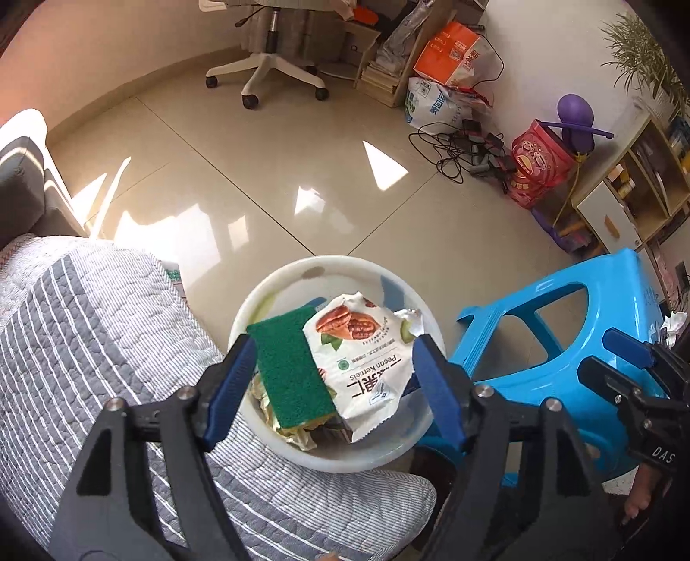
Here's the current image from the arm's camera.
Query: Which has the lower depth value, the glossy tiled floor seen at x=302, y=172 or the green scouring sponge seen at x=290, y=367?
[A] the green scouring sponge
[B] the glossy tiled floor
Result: A
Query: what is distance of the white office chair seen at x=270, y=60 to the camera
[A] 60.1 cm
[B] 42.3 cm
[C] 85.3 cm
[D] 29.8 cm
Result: C
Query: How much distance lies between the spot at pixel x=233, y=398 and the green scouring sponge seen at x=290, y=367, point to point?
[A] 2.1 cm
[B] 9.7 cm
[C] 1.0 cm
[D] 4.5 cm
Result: B
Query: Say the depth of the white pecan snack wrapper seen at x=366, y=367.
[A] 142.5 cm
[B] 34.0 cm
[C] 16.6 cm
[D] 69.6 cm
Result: C
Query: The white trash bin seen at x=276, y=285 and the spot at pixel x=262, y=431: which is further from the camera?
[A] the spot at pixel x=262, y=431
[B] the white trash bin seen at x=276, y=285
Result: B
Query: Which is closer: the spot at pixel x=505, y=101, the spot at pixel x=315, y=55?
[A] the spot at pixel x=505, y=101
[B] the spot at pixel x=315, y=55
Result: A
